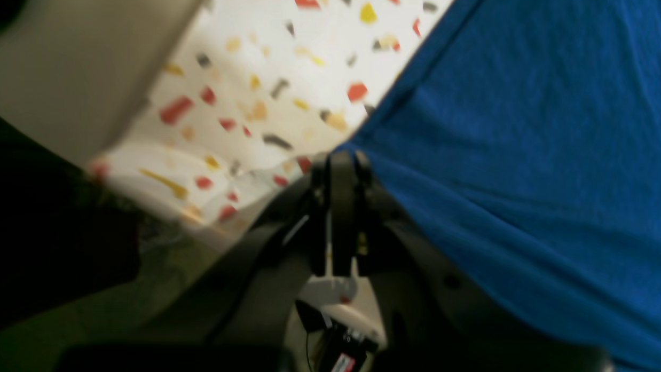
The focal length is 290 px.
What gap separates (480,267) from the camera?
194 mm

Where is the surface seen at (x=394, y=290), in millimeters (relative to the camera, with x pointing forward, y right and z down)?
(78, 17, 28)

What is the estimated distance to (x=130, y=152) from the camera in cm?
17.5

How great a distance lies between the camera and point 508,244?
19.5 centimetres

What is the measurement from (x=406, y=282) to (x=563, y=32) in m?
0.22

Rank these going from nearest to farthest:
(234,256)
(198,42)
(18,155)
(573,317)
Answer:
(234,256)
(198,42)
(573,317)
(18,155)

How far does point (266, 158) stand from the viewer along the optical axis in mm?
191

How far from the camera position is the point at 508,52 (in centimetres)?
18.9

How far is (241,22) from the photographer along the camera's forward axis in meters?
0.18

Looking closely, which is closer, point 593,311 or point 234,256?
point 234,256

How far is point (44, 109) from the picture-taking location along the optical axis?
18.9 centimetres

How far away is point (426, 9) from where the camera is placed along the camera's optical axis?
7.43 inches

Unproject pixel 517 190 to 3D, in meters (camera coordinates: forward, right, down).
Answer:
(0.194, 0.128, 0.003)

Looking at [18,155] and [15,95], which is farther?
[18,155]

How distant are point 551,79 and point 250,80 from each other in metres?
0.20

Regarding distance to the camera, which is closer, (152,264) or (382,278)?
(382,278)

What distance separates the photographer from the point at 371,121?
0.630ft

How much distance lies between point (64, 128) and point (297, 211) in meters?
0.20

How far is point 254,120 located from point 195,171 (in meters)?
0.05

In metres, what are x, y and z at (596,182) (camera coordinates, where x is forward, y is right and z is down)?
(0.195, 0.185, -0.003)

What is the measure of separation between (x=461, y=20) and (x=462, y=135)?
7.6 centimetres

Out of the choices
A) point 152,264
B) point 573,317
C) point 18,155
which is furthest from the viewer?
point 152,264

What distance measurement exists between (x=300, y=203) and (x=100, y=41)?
7.73 inches
